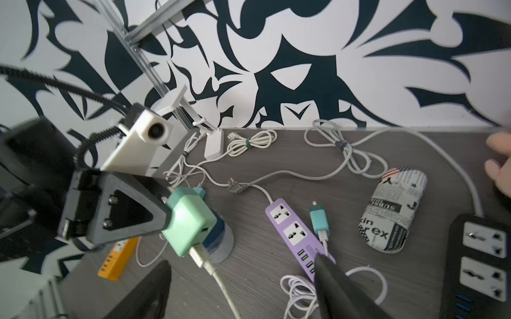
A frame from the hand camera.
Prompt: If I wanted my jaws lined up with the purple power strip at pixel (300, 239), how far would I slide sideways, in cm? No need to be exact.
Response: 10 cm to the right

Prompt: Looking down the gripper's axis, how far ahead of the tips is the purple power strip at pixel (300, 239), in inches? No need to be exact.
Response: 7 in

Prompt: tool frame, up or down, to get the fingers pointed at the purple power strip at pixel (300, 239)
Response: down

